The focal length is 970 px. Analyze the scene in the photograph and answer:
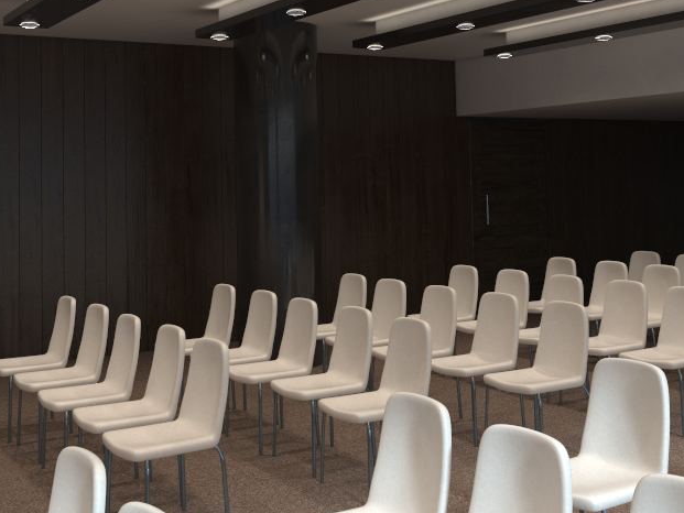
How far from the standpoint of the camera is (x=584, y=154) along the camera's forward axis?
1316cm

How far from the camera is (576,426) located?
676 centimetres

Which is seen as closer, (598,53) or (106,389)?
(106,389)

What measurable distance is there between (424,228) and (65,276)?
4.40 meters

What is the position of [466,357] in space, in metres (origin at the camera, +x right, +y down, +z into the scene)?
(0.84, 0.67, 6.74)

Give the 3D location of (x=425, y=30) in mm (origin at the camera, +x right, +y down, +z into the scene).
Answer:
(703, -1884, 7921)

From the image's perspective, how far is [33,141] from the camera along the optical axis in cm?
915

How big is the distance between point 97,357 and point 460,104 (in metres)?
6.78

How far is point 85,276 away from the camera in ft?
31.3

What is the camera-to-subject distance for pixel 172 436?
15.9 feet

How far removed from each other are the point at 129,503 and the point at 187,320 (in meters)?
7.74

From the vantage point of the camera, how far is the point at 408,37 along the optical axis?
8.31 m

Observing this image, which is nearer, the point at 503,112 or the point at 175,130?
the point at 175,130

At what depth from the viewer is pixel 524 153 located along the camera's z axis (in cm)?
1260

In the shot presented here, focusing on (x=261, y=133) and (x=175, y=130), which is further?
(x=175, y=130)

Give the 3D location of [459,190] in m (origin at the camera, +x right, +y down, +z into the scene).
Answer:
(1.46, -0.82, 12.02)

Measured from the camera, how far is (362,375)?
590 cm

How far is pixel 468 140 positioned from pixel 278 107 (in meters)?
4.05

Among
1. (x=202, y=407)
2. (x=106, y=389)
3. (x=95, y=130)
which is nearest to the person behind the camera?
(x=202, y=407)

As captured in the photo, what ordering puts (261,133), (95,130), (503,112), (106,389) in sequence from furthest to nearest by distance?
(503,112) > (95,130) > (261,133) > (106,389)

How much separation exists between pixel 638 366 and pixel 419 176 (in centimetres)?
763

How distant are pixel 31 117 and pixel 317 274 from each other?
124 inches

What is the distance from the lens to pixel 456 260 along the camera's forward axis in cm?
1204
